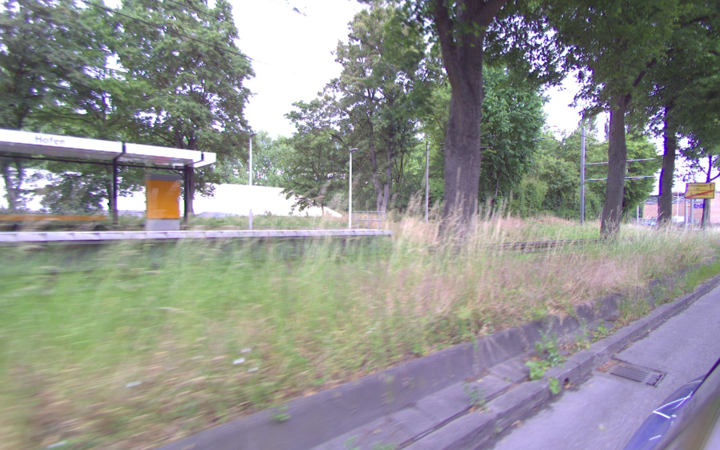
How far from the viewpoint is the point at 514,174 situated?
32.1 meters

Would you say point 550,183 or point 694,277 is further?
point 550,183

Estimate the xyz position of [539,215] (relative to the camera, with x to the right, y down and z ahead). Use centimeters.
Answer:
(1759, -91, 3784)

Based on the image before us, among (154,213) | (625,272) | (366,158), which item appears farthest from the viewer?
(366,158)

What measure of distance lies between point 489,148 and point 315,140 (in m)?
12.9

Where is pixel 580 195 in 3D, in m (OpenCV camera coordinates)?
(25.75, -3.33, 45.07)

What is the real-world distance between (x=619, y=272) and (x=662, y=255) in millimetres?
3311

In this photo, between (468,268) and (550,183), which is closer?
(468,268)

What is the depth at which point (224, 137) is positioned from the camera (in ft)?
69.0

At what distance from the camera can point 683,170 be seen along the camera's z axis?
1953 centimetres

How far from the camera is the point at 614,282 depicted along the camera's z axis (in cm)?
632

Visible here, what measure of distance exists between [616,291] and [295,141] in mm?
19474

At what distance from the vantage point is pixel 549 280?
536 centimetres

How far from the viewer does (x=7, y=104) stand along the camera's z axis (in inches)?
518

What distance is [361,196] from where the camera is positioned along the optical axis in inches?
1178

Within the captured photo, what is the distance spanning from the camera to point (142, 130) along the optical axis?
788 inches

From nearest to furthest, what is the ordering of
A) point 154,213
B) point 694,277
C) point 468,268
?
point 468,268 → point 694,277 → point 154,213

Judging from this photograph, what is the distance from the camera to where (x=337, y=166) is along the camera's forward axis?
26.4m

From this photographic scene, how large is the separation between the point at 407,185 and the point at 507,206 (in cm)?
1245

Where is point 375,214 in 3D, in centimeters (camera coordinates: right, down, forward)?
(96, -63, 2352)

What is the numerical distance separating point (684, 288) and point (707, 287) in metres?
1.58

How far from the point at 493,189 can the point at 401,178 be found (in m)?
7.91

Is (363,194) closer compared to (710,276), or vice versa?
(710,276)
